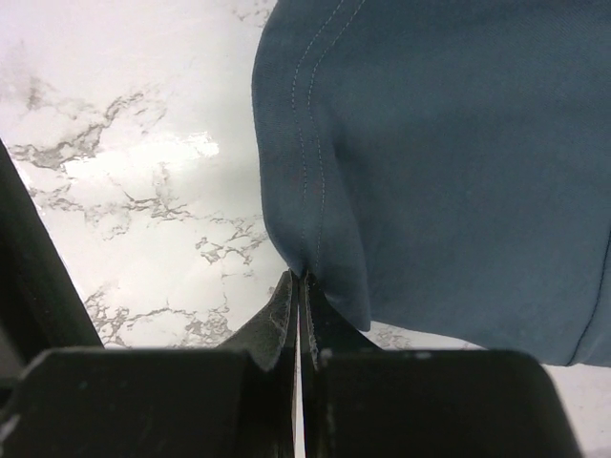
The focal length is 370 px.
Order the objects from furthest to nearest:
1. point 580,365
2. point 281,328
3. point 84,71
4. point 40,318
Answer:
point 580,365 > point 40,318 > point 84,71 > point 281,328

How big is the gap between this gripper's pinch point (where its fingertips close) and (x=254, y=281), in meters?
0.02

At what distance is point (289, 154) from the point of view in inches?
5.45

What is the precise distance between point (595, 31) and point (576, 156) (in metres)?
0.04

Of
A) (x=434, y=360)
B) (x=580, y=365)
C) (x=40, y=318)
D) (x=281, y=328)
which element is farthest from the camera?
(x=580, y=365)

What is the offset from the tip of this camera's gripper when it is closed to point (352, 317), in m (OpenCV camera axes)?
(0.024, 0.019, 0.018)

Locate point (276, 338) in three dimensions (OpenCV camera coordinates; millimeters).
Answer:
(-6, 24, 84)

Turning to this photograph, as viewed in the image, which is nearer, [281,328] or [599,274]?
[281,328]

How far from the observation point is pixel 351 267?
158 mm

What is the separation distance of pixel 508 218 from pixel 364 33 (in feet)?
0.32

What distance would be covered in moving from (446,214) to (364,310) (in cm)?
5.5

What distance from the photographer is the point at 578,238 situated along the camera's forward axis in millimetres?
166

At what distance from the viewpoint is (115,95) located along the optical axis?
5.04 inches

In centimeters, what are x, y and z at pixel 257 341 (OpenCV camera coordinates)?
(-1.0, 2.4, 8.2)

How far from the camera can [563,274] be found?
0.17m

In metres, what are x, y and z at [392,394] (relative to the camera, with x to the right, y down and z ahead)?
(0.007, 0.014, 0.031)

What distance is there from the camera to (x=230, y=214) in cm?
15.0

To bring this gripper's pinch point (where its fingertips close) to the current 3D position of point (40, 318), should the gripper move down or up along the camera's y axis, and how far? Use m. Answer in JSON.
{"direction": "down", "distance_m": 0.018}

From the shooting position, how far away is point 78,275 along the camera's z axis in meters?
0.15

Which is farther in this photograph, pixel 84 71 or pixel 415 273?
pixel 415 273

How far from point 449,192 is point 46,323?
0.605 ft

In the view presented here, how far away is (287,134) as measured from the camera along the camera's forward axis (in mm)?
136

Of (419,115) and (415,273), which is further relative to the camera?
(415,273)

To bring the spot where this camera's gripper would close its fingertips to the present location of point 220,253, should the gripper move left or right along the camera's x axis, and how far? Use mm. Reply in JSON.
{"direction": "left", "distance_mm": 33}

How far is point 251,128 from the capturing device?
137 millimetres

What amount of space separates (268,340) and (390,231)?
9.0 centimetres

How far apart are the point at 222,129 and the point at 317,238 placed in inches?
2.16
